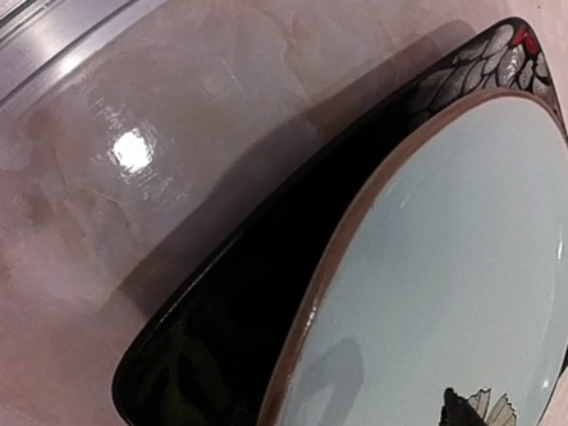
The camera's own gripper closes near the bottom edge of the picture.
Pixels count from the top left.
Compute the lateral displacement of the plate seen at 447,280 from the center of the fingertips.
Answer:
Around 36 mm to the right.
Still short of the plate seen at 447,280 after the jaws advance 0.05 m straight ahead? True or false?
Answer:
true
